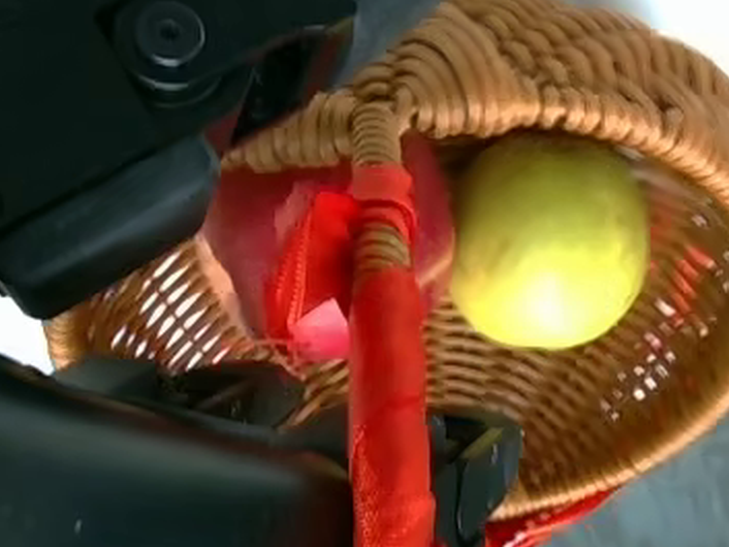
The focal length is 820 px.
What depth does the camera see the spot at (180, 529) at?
I'd say 6.7 centimeters.
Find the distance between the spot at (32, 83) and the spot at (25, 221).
About 1.3 centimeters, straight-line.
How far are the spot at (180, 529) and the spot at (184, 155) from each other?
~3.5 centimeters
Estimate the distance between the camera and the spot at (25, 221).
I'd say 7.2 centimeters.
